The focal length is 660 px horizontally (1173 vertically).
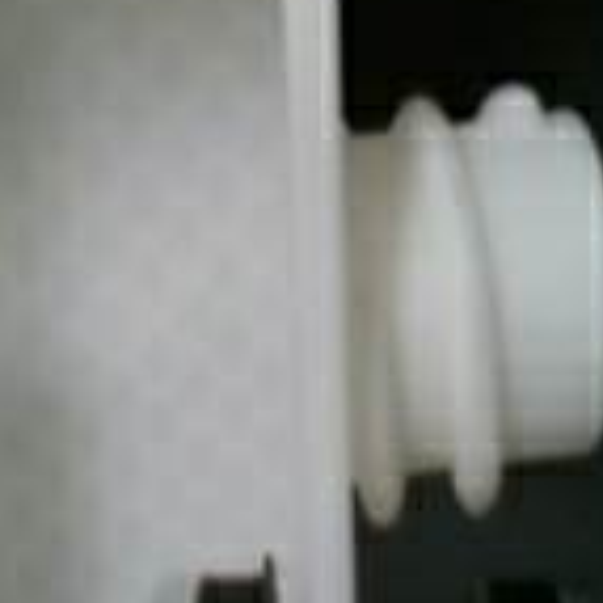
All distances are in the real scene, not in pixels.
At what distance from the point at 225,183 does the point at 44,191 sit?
2.5 cm

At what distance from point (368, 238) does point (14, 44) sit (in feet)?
0.183

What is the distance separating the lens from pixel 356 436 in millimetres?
63

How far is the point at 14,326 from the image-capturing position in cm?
10.0

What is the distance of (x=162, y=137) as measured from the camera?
9.4 cm

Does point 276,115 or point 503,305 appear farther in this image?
point 276,115

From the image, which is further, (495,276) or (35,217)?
(35,217)

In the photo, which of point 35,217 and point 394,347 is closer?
point 394,347

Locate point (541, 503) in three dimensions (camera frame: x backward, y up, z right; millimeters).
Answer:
(-110, -19, 40)

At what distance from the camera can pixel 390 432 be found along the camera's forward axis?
0.063 m

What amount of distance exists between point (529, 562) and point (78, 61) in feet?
0.275

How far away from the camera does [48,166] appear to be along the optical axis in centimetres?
9.5

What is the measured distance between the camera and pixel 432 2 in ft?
0.303

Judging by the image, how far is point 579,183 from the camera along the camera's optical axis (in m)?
0.063

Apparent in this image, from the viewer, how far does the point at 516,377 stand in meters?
0.062

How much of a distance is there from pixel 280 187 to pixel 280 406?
0.065 feet

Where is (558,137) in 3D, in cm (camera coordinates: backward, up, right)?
(-6.4, 0.9, 2.5)

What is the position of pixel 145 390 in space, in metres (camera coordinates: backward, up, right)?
(-0.102, -0.008, -0.024)

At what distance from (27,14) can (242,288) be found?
36 millimetres

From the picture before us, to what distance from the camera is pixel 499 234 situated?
2.43 inches

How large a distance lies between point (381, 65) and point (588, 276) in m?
0.040
